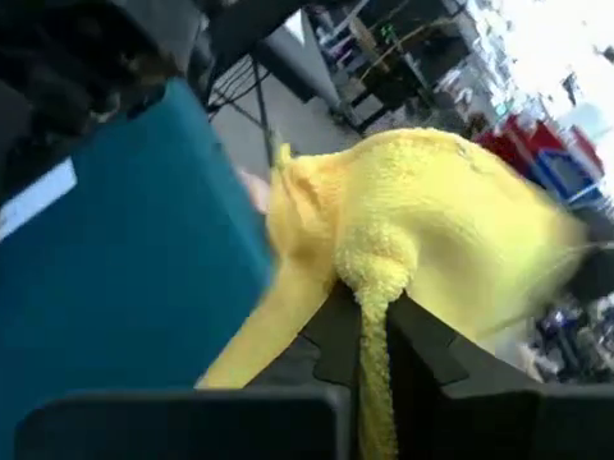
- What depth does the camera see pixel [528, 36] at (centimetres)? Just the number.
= 380.6
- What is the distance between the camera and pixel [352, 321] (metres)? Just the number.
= 0.080
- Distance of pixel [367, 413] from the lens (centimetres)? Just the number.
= 8.1
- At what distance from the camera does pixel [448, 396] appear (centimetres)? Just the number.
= 5.5
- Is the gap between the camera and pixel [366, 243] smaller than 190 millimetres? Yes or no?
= yes
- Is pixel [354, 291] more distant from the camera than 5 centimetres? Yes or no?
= yes
